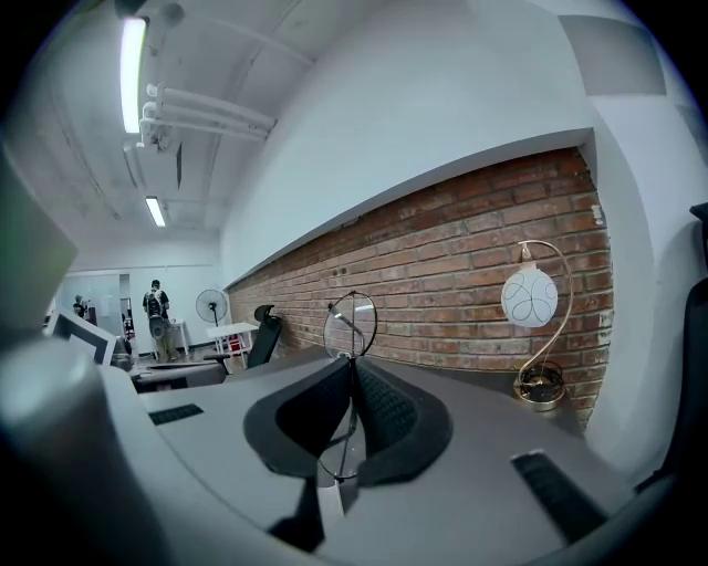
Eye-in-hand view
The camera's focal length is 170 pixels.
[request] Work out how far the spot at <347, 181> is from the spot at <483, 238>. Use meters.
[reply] 0.552 meters
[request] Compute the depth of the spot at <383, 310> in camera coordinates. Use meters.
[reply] 0.726 meters
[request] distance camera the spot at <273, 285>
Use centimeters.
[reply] 154.0 centimeters
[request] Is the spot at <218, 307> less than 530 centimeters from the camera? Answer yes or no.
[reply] yes
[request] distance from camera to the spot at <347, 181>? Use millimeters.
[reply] 631 millimeters
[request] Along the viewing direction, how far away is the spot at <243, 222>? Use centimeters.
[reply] 179.2 centimeters
